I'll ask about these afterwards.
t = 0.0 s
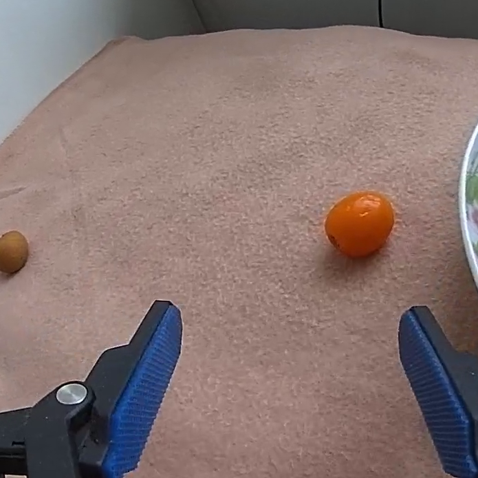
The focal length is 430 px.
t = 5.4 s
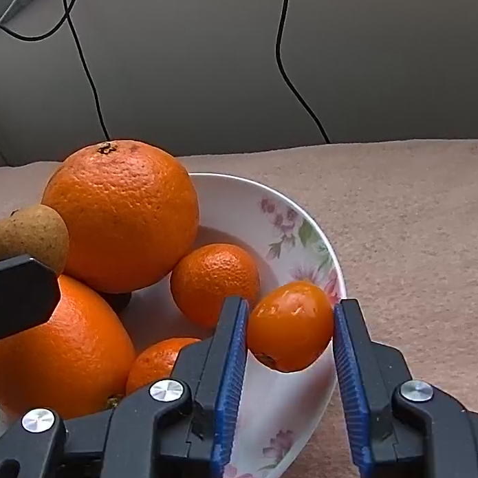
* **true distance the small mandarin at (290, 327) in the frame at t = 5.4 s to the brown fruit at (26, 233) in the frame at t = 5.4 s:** 3.0 inches
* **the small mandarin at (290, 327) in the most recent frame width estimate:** 1.1 inches
